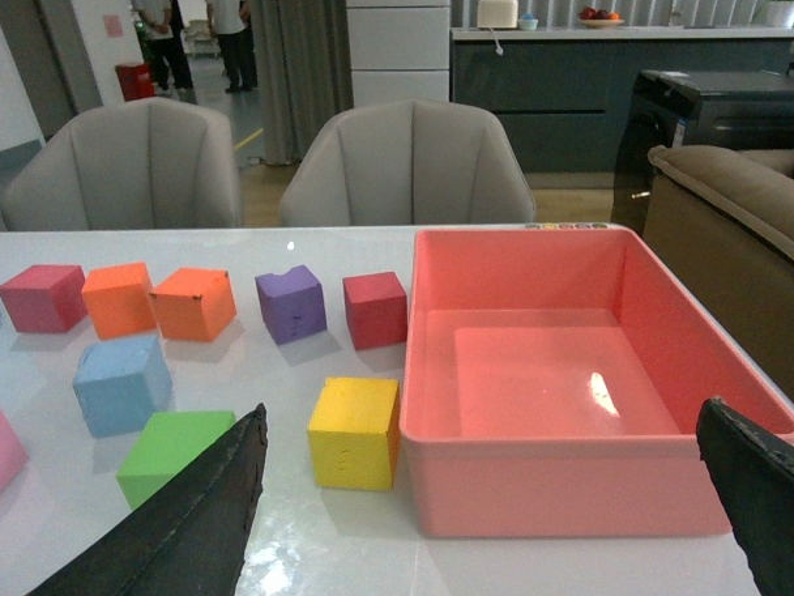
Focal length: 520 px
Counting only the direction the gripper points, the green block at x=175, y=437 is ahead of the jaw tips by 20 cm.
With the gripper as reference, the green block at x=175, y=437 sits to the left.
